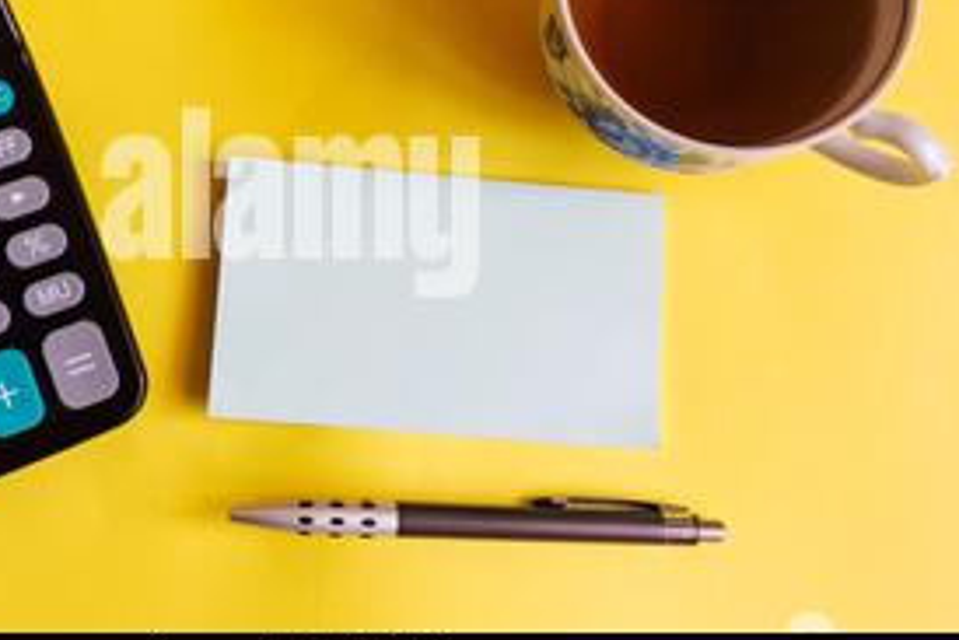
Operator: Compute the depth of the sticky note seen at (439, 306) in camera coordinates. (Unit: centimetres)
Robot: 57.0 cm
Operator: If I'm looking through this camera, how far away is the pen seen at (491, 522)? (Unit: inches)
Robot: 22.1 in
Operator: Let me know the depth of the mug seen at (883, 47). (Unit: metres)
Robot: 0.521 m
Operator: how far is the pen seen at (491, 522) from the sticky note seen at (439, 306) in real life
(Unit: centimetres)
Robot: 6.2 cm
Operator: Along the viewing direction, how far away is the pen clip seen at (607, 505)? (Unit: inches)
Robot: 22.4 in
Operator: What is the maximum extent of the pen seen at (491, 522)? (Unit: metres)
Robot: 0.137 m
